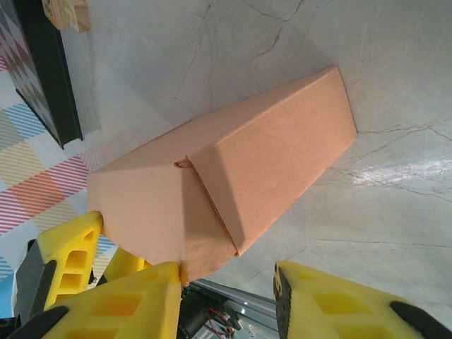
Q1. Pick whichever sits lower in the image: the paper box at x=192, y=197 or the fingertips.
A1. The fingertips

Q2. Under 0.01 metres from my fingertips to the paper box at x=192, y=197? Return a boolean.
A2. False

